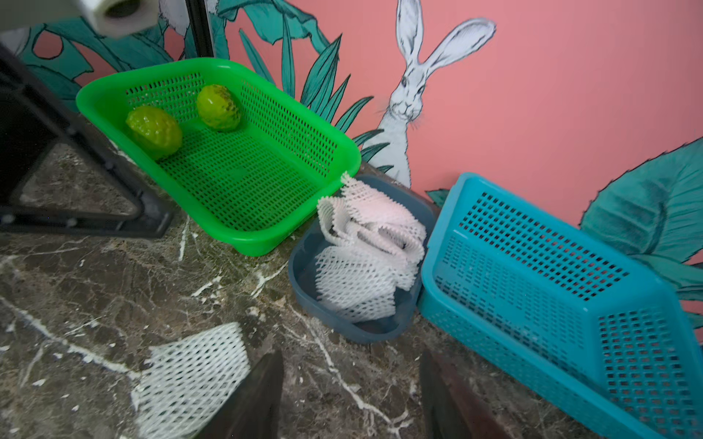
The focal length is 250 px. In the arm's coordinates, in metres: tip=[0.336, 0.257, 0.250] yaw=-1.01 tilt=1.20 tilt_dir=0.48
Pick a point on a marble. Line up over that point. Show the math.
Marble: at (99, 299)
Where the gripper would land: (300, 427)
Gap right in the picture: about -0.253 m
Gap up in the picture: about 0.103 m
Picture right, in the arm's axes = (cos(yaw), sin(yaw)) = (cos(-1.01), sin(-1.01)) = (0.532, -0.847)
Picture up, in the arm's axes = (-sin(yaw), cos(yaw)) = (0.847, 0.532)
Move = gap right * picture right + gap up * picture up = -0.253 * (0.532, -0.847) + 0.103 * (0.847, 0.532) = (-0.047, 0.269) m
Target = tip + move = (0.336, 0.257) + (-0.047, 0.269) = (0.289, 0.526) m
Length of the move = sqrt((-0.047)^2 + 0.269^2) = 0.273 m
Lined up already (within 0.02 m)? 0.273 >= 0.02, so no
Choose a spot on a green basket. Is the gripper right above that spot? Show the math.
Green basket: at (247, 179)
Where the gripper would land: (300, 427)
Gap right in the picture: about -0.142 m
Gap up in the picture: about 0.322 m
Picture right, in the arm's axes = (cos(yaw), sin(yaw)) = (cos(-1.01), sin(-1.01)) = (0.532, -0.847)
Picture up, in the arm's axes = (-sin(yaw), cos(yaw)) = (0.847, 0.532)
Move = gap right * picture right + gap up * picture up = -0.142 * (0.532, -0.847) + 0.322 * (0.847, 0.532) = (0.197, 0.292) m
Target = tip + move = (0.336, 0.257) + (0.197, 0.292) = (0.533, 0.549) m
Length of the move = sqrt(0.197^2 + 0.292^2) = 0.352 m
Lined up (within 0.02 m)? 0.352 >= 0.02, so no
